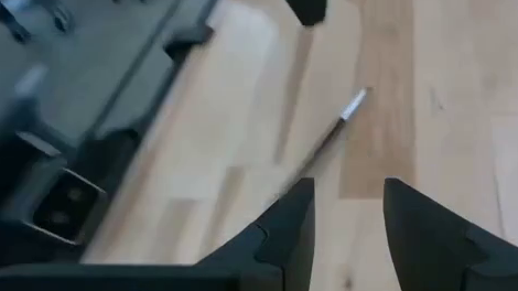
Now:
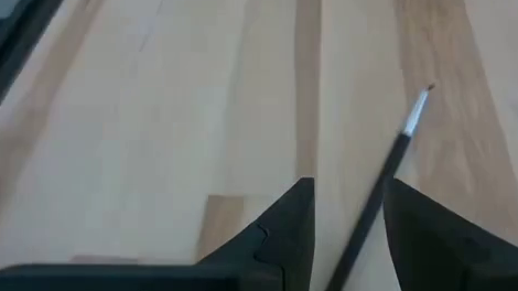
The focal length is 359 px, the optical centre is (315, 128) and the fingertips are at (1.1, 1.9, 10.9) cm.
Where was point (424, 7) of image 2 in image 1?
[381, 32]
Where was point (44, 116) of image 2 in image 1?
[164, 142]
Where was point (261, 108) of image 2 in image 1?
[262, 117]
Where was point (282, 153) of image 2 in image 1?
[267, 139]
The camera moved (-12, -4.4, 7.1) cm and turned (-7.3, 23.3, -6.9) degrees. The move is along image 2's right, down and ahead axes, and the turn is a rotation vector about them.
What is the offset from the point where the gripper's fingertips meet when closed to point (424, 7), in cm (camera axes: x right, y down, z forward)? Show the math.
Same point in image 1: (381, 32)
Lens distortion: small
Corrected for the turn = (381, 32) rotated by (7.3, -23.3, 6.9) degrees = (247, -20)
Parallax in x = 247 - 424 = -177 px
Pixels from centre = 247 - 315 = -68 px
Depth = (focal length * move right - pixels from centre * move ahead) / parallax = (359 * (-12) - (-68) * 7.1) / (-177) = (-4308 - (-482.8)) / (-177) = -3825.2 / (-177) = 21.6 cm
Right of the camera = (x - centre x) * depth / focal length = (424 - 315) * 21.6 / 359 = 6.6 cm
Down from the camera = (y - centre y) * depth / focal length = (7 - 128) * 21.6 / 359 = -7.3 cm
From the fingertips = (right, down, depth) - fingertips = (6.6, -7.3, 21.6) - (1.1, 1.9, 10.9) = (5.5, -9.2, 10.7) cm
Would closing now pinch that exact spot? no
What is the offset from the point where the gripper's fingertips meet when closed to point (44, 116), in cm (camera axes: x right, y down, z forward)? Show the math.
Same point in image 1: (164, 142)
Lens distortion: small
Corrected for the turn = (164, 142) rotated by (7.3, -23.3, 6.9) degrees = (-58, 57)
Parallax in x = -58 - 44 = -102 px
Pixels from centre = -58 - 315 = -373 px
Depth = (focal length * move right - pixels from centre * move ahead) / parallax = (359 * (-12) - (-373) * 7.1) / (-102) = (-4308 - (-2648.3)) / (-102) = -1659.7 / (-102) = 16.3 cm
Right of the camera = (x - centre x) * depth / focal length = (44 - 315) * 16.3 / 359 = -12.3 cm
Down from the camera = (y - centre y) * depth / focal length = (116 - 128) * 16.3 / 359 = -0.5 cm
From the fingertips = (right, down, depth) - fingertips = (-12.3, -0.5, 16.3) - (1.1, 1.9, 10.9) = (-13.4, -2.4, 5.4) cm
Would closing now pinch that exact spot? no
